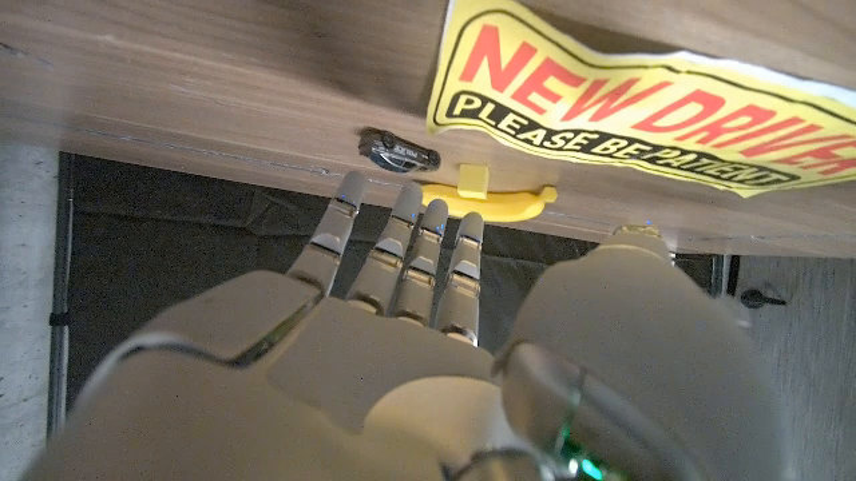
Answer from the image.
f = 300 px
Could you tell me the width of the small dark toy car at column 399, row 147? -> 2.6 cm
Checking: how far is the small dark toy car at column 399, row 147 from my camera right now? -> 24.3 cm
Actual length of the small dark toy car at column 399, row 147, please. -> 6.8 cm
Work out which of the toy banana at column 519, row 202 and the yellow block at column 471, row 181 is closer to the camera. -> the yellow block
